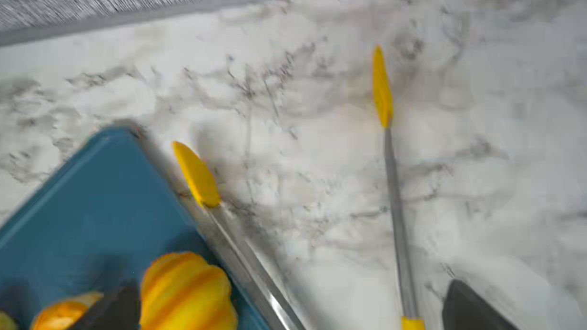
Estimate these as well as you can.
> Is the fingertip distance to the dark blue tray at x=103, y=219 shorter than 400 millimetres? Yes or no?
Yes
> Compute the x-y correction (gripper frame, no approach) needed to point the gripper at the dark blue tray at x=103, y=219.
Left: 184 millimetres / down: 131 millimetres
